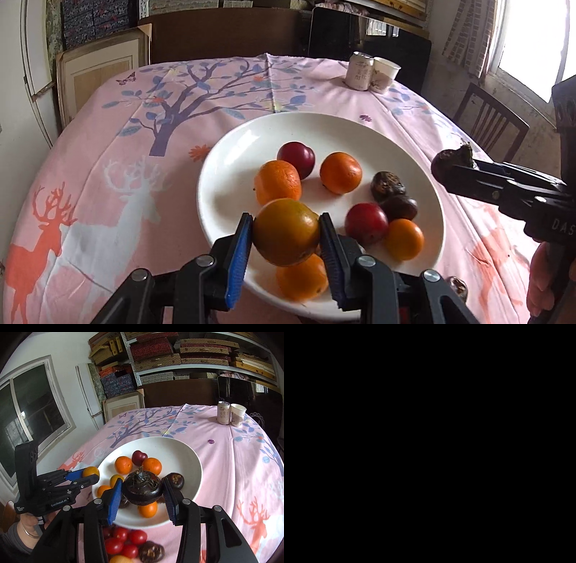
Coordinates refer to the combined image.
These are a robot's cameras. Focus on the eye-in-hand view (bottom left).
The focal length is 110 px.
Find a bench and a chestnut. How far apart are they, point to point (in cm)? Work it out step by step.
Bench: pixel (230, 465), depth ≈ 21.1 cm
Chestnut: pixel (143, 490), depth ≈ 10.2 cm
Offset in the image plane ≈ 22.5 cm
Depth offset = 21.1 - 10.2 = 10.9 cm
Total distance = sqrt(offset in the image plane^2 + depth offset^2) = sqrt(22.5^2 + 10.9^2) = 25.0 cm
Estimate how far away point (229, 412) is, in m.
0.316
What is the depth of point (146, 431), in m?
0.453
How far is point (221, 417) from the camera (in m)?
0.351
